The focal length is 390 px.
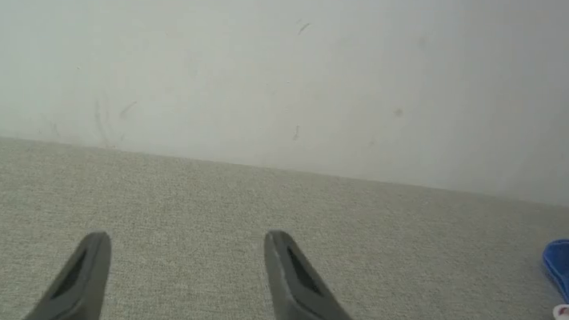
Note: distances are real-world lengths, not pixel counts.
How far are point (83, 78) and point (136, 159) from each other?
0.177 m

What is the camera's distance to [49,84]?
448mm

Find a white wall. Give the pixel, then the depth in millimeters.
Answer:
[203, 27], 459 millimeters

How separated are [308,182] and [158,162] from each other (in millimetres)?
144

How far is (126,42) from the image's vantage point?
1.464ft

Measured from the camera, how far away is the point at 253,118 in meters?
0.525

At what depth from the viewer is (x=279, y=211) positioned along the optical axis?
1.052 feet

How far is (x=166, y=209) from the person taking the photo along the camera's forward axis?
0.936 ft

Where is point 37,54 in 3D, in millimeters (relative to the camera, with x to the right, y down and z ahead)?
(-291, -128, 429)

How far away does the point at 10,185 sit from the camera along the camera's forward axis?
26.5 centimetres

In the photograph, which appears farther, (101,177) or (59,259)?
(101,177)

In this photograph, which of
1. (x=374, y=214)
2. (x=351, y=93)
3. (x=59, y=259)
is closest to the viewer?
(x=59, y=259)

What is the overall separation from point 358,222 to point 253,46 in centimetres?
25.5

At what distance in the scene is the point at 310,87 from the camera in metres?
0.521

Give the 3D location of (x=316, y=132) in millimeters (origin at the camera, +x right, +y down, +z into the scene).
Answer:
(40, -36, 554)

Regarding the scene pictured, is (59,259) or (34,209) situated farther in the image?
(34,209)

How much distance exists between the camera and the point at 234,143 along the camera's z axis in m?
0.538

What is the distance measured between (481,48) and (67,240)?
518 mm
